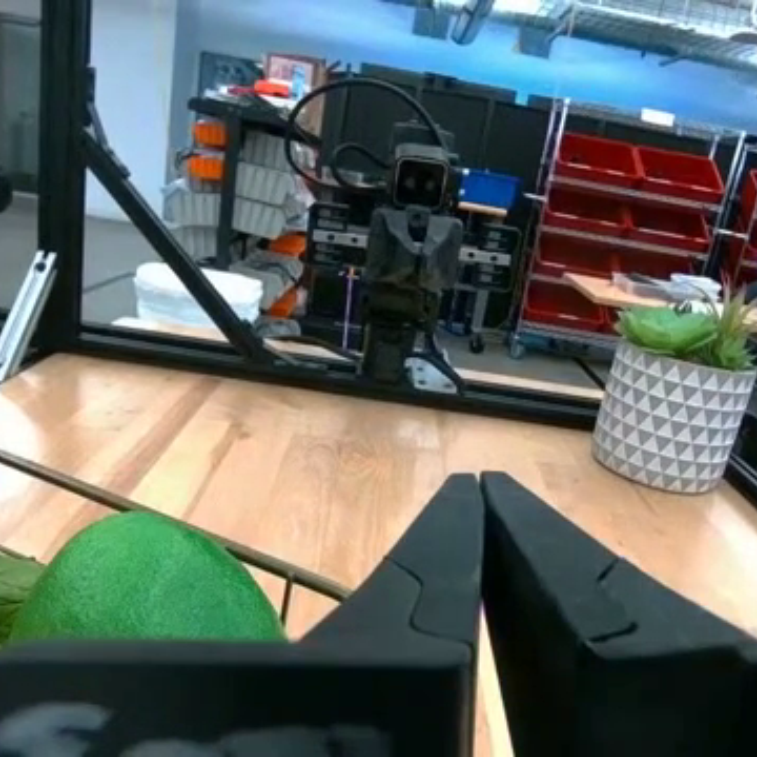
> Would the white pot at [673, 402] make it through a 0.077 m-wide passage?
no
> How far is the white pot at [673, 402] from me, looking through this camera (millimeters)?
That's 619 mm.
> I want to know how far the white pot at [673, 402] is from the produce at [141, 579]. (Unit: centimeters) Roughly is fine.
My estimate is 55 cm.
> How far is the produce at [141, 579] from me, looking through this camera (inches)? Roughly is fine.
Its depth is about 7 in.
